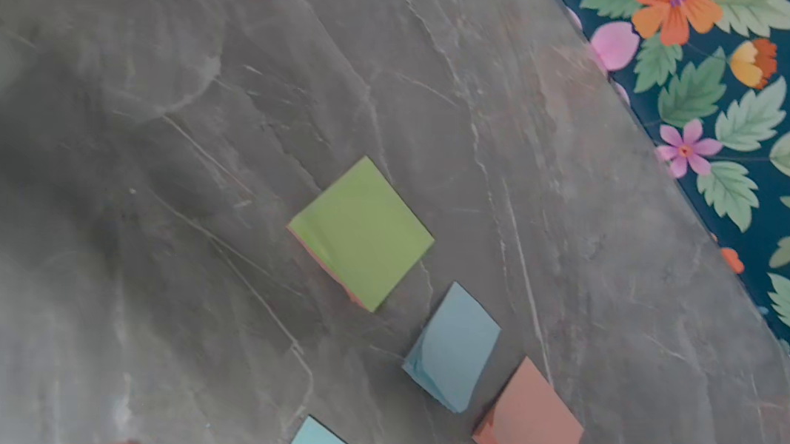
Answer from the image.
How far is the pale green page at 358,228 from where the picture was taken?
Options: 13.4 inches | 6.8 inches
13.4 inches
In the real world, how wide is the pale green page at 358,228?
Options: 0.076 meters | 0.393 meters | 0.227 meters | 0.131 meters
0.076 meters
